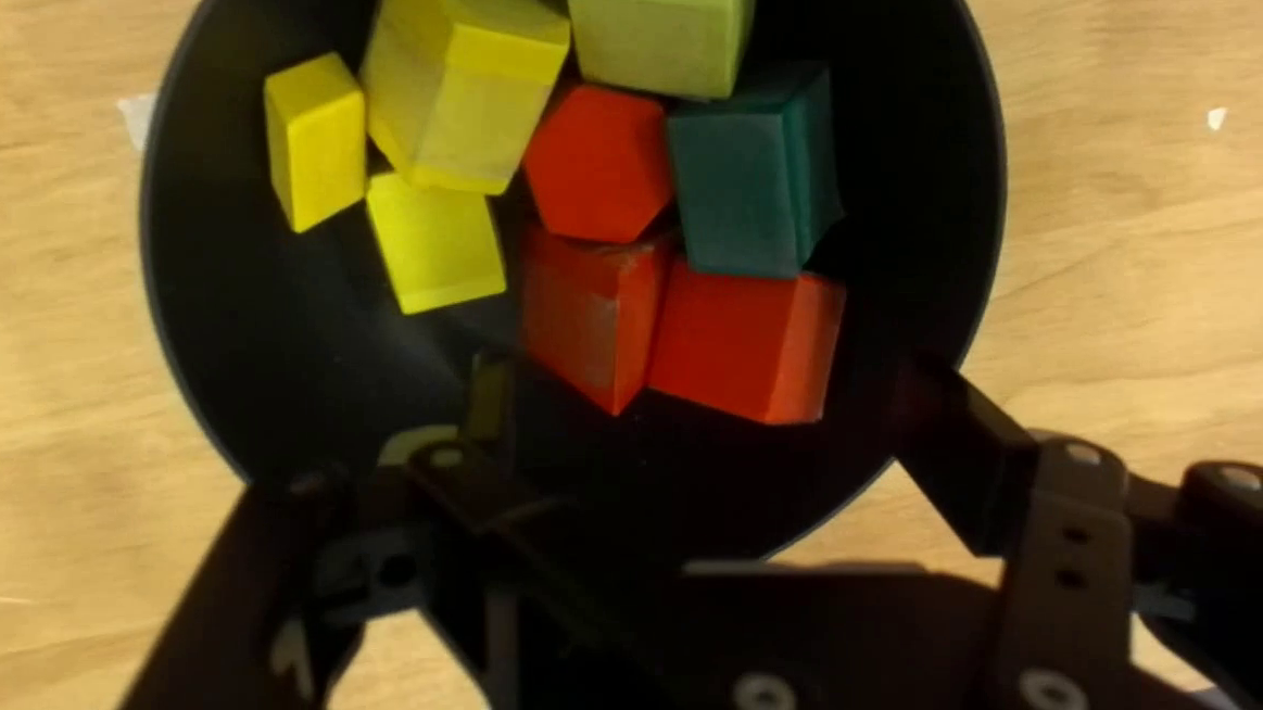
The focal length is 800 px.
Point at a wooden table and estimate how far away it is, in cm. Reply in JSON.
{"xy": [15, 342], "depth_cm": 22.2}
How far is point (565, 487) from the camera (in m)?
0.218
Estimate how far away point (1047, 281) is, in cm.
24.7
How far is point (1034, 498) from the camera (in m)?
0.101
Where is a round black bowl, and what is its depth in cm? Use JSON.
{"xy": [307, 329], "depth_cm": 19.9}
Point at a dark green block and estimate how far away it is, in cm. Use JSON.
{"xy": [735, 188], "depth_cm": 17.2}
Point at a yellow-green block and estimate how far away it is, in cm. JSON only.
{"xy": [661, 30], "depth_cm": 16.0}
